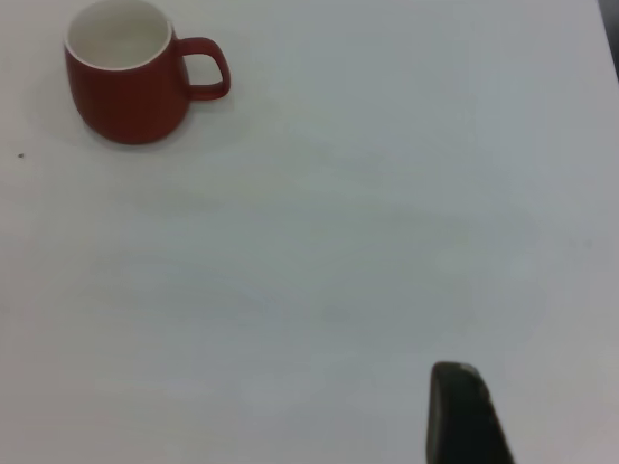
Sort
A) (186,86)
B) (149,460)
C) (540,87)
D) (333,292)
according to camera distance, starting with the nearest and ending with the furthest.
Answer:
(149,460), (333,292), (186,86), (540,87)

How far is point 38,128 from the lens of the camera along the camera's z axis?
555 millimetres

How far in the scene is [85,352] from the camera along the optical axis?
0.466 m

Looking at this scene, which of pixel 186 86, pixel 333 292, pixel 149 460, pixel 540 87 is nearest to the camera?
pixel 149 460

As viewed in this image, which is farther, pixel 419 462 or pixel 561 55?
pixel 561 55

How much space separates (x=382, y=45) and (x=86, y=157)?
0.914 ft

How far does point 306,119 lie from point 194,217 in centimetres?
13.1

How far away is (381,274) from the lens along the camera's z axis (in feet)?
1.662

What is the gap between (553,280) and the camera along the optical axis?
0.512m

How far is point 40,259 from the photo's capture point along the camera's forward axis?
0.498 meters

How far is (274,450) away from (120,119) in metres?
0.263

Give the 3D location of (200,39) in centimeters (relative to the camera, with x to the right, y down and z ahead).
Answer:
(-8.4, -14.9, 52.6)

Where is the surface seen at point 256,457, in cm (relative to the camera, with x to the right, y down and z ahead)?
(-3.4, 14.4, 43.8)

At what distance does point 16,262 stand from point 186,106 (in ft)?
0.577

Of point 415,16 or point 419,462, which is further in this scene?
point 415,16

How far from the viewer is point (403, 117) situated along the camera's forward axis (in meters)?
0.581

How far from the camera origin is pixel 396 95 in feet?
1.943

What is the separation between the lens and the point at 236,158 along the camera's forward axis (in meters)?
0.551

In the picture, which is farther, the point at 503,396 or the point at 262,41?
the point at 262,41

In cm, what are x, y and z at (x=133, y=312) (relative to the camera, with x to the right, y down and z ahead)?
(-12.4, 5.7, 48.2)

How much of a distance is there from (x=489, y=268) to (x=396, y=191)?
0.094 meters

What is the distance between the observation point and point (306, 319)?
486 millimetres

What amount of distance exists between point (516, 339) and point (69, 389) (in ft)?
1.010
